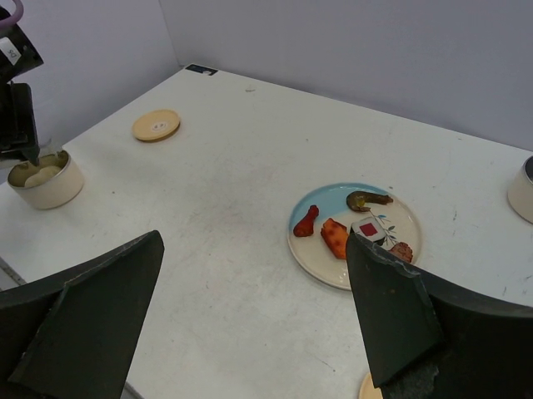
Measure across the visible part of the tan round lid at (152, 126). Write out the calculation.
Actual span ≈ 11.4 cm
Edges: (132, 133), (179, 118)
Span in the image = √((179 − 132)² + (133 − 118)²) = 49 px
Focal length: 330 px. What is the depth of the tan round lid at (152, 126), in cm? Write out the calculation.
Distance = focal length × actual span ÷ span in the image = 330 × 11.4 ÷ 49 = 76.8 cm
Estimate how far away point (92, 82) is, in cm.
82.8
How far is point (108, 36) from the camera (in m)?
0.817
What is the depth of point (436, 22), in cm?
57.3
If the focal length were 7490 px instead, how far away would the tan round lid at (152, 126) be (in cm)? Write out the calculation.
Distance = focal length × actual span ÷ span in the image = 7490 × 11.4 ÷ 49 = 1742.6 cm
